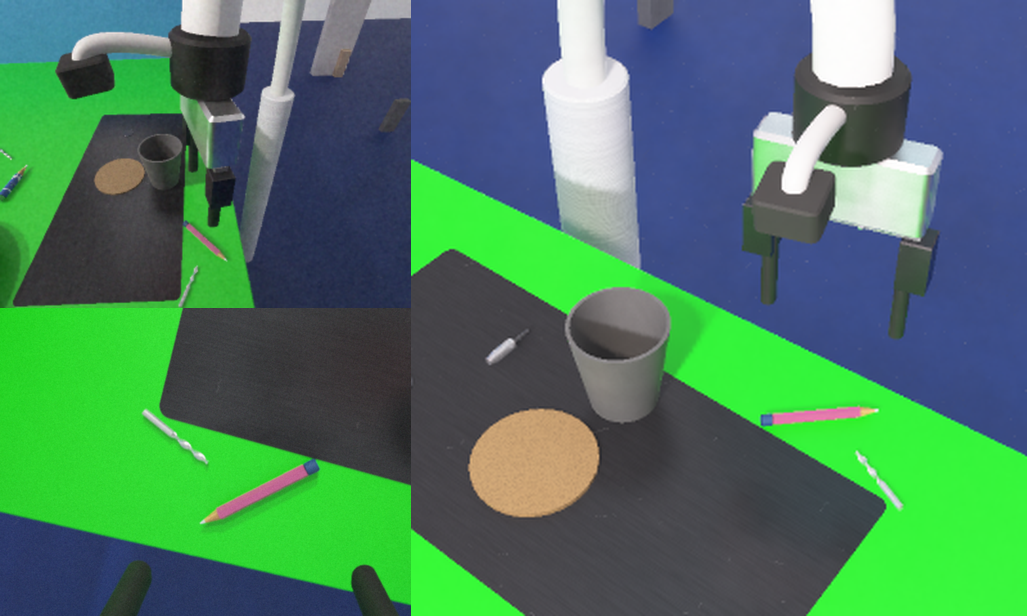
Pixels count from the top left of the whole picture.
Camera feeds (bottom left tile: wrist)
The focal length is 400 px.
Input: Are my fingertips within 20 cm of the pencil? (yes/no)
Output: yes
